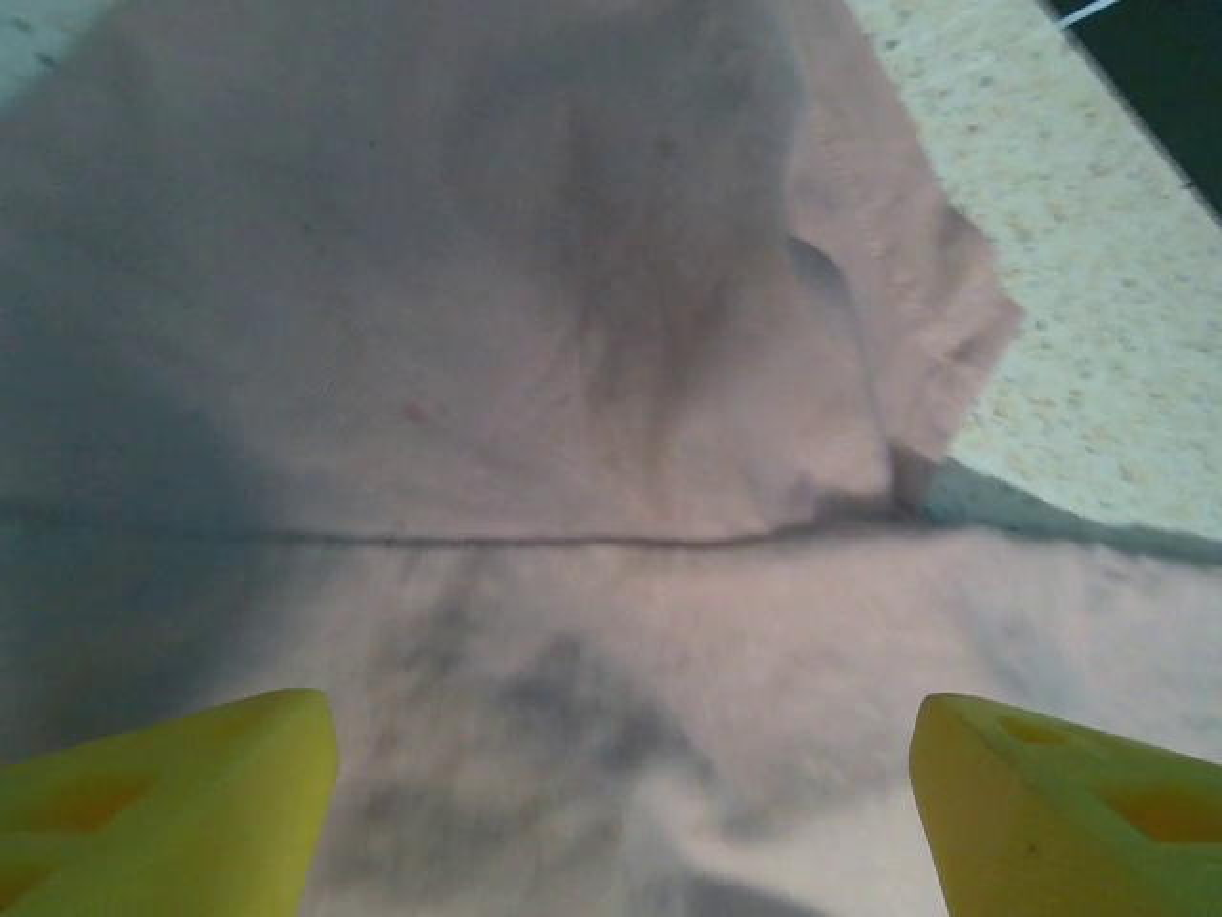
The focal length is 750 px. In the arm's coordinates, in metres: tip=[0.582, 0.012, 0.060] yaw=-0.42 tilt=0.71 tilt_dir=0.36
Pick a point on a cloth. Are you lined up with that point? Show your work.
Cloth: at (489, 367)
Spot straight below the gripper: (488, 650)
Gap right in the image: about 0.000 m
Gap up in the image: about 0.051 m
Image right, in the arm's axes = (cos(yaw), sin(yaw)) = (cos(-0.42), sin(-0.42)) = (0.913, -0.408)
Image up, in the arm's axes = (-sin(yaw), cos(yaw)) = (0.408, 0.913)
Move = gap right * image right + gap up * image up = 0.000 * (0.913, -0.408) + 0.051 * (0.408, 0.913) = (0.021, 0.047) m
New position = tip + move = (0.582, 0.012) + (0.021, 0.047) = (0.603, 0.059) m
Length of the move = sqrt(0.021^2 + 0.047^2) = 0.051 m
Lined up (within 0.02 m)? 0.051 >= 0.02, so no
